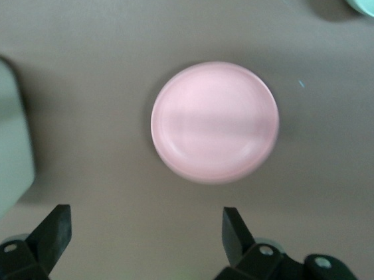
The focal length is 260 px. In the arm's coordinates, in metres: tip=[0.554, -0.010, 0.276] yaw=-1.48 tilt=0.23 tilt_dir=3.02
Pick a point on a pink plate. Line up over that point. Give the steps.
Pink plate: pixel (215, 122)
Going straight down, the gripper lands at: (165, 110)
Error right in the image: about 0.082 m
Error up in the image: about -0.023 m
Image right, in the arm's axes = (cos(yaw), sin(yaw)) = (cos(-1.48), sin(-1.48)) = (0.091, -0.996)
Image up, in the arm's axes = (-sin(yaw), cos(yaw)) = (0.996, 0.091)
Move = error right * image right + error up * image up = 0.082 * (0.091, -0.996) + (-0.023) * (0.996, 0.091) = (-0.015, -0.084) m
New position = tip + move = (0.554, -0.010) + (-0.015, -0.084) = (0.539, -0.094) m
Distance to move = sqrt((-0.015)^2 + (-0.084)^2) = 0.085 m
Lined up before the move (within 0.02 m)? 0.085 >= 0.02, so no
